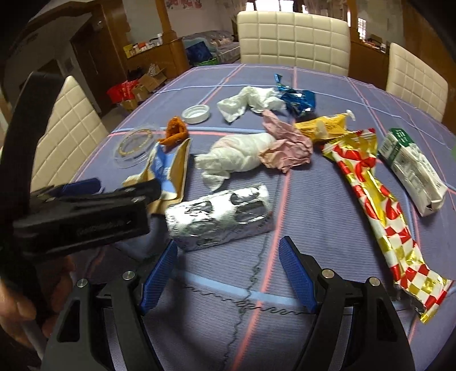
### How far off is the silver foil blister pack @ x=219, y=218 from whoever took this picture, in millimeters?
approximately 114 mm

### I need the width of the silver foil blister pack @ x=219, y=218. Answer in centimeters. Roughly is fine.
approximately 4 cm

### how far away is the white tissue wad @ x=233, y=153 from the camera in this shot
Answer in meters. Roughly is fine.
approximately 0.15 m

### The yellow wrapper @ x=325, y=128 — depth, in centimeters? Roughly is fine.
approximately 16 cm

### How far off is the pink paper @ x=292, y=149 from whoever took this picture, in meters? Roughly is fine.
approximately 0.15 m

